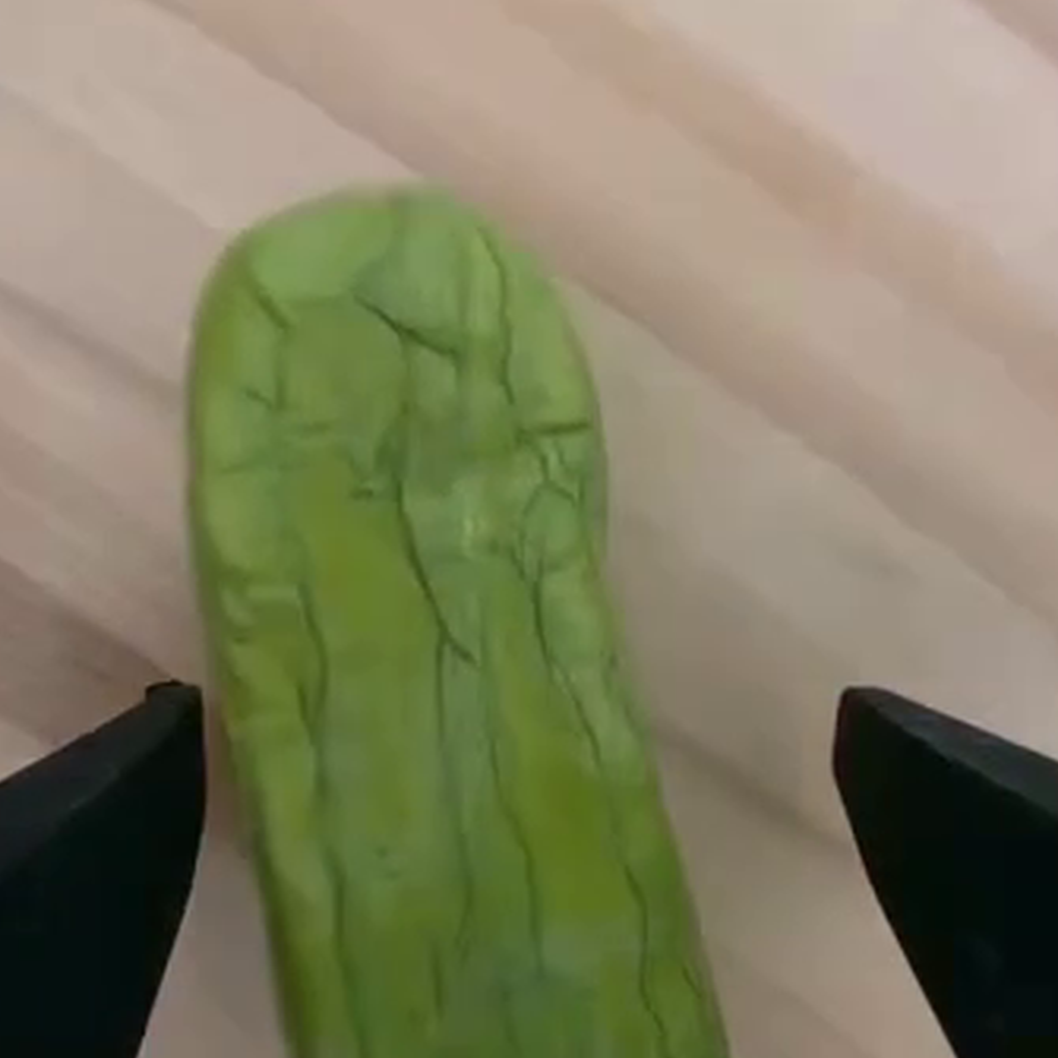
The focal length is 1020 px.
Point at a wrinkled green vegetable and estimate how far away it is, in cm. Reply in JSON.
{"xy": [481, 917], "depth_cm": 9.7}
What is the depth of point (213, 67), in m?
0.116
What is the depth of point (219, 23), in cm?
11.6
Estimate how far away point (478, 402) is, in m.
0.100
